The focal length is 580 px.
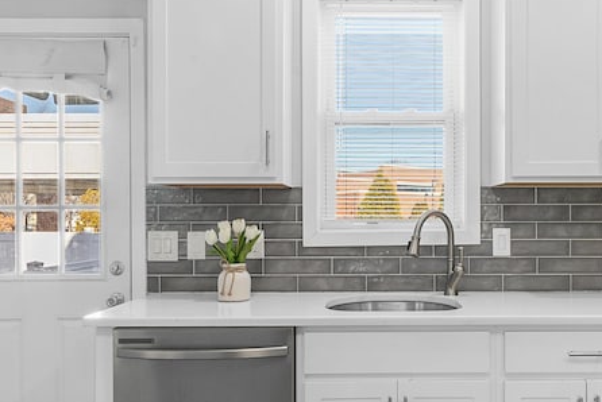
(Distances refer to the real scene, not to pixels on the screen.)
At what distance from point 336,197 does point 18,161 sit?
142 centimetres

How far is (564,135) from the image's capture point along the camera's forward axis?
2.17 metres

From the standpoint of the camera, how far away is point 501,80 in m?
2.27

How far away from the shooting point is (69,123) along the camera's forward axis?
2625 mm

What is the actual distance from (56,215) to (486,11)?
2100 mm

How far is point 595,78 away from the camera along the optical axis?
2152mm

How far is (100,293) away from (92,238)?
9.7 inches

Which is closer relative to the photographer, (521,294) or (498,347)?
(498,347)

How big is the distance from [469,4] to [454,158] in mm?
675

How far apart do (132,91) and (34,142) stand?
495 millimetres

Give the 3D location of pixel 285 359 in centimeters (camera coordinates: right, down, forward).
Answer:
(-5, 53, 195)

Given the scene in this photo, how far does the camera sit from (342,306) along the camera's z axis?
242 centimetres

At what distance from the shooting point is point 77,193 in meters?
2.63

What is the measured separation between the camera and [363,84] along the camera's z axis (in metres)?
2.63

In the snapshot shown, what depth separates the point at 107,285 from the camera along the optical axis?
103 inches

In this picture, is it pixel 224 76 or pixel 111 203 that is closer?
pixel 224 76

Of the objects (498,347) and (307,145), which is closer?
(498,347)

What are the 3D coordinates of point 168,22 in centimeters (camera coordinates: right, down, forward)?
(-50, -68, 222)

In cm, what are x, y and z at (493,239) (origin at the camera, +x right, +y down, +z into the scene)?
(85, 17, 251)

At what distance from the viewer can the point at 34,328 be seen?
8.52 feet

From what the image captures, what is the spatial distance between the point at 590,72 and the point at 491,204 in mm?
674
